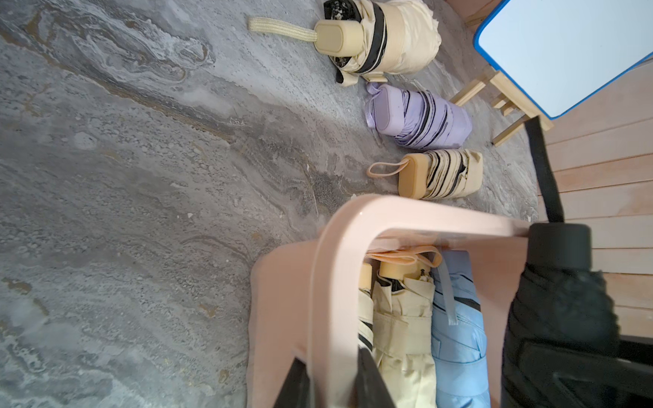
the storage box @ <330, 297> vs the spot at pixel <202, 206> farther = spot at pixel <202, 206>
the spot at pixel <201, 215> depth from viewpoint (millimeters) = 188
the spot at pixel <332, 77>/the spot at pixel <35, 240> farther from lens = spot at pixel <332, 77>
the spot at pixel <590, 86> distance from lens (millimeters) = 392
distance from camera to the spot at pixel <90, 278> (millimeters) = 151
